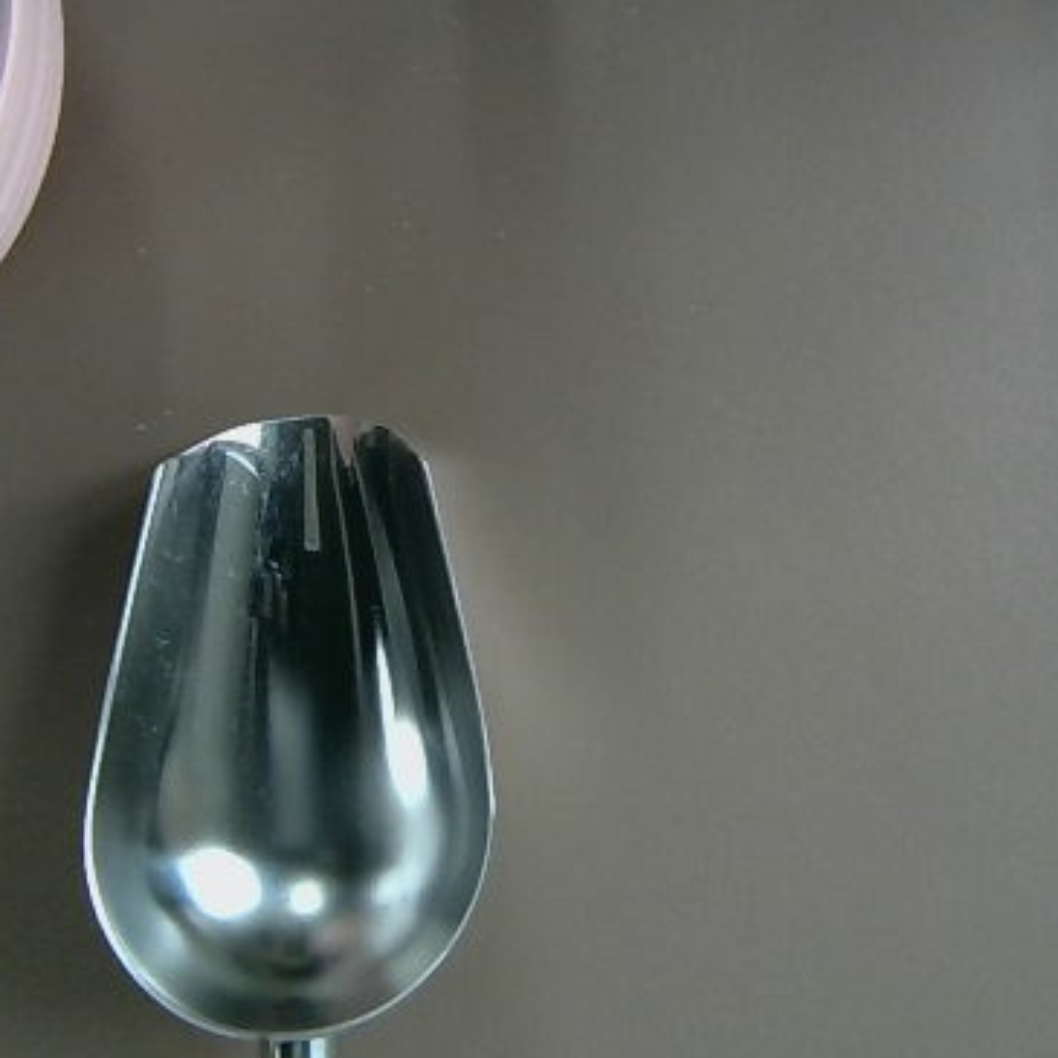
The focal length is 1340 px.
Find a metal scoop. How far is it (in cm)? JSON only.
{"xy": [294, 749], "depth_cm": 33.0}
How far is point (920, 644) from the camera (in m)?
0.35
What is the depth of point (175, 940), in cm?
31.6
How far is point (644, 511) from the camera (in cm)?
35.3
